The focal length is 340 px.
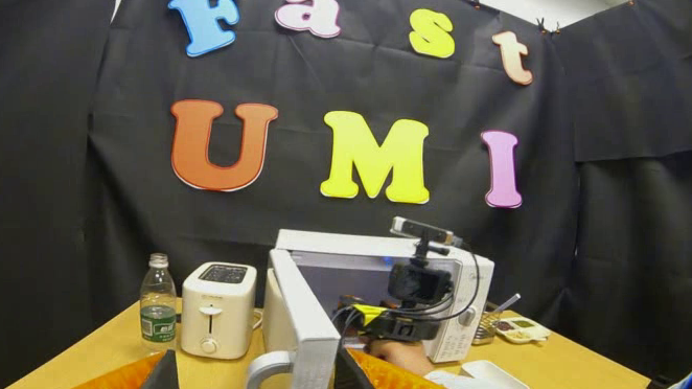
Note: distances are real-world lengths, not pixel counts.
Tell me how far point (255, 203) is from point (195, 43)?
1.996 feet

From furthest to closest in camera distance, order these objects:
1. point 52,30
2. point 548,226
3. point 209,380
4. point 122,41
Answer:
1. point 548,226
2. point 122,41
3. point 52,30
4. point 209,380

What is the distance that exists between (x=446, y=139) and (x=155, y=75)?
0.93 metres

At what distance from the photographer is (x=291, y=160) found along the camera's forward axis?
0.93 meters

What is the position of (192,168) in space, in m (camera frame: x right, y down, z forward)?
(-0.417, -0.084, 0.846)

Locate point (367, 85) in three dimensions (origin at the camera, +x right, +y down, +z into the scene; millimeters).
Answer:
(81, -385, 999)

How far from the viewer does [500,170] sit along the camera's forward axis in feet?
3.41

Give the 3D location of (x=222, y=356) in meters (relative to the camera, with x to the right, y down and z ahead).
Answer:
(-0.197, 0.317, 0.481)

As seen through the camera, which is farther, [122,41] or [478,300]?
[122,41]

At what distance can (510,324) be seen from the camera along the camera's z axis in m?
0.76

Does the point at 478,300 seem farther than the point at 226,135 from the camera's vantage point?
No

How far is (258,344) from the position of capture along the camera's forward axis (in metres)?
0.57

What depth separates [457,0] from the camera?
1.11 metres

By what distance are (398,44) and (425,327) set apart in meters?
0.99

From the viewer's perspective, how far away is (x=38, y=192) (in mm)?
549

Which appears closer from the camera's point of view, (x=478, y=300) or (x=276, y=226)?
(x=478, y=300)

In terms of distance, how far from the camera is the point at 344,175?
96.1 cm

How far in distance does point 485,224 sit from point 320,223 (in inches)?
21.12

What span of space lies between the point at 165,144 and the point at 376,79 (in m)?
0.68

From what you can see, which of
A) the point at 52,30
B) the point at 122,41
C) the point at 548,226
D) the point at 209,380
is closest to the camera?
the point at 209,380

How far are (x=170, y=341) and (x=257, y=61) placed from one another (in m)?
0.89

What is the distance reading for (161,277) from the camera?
430 millimetres

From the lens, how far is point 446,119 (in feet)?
3.41
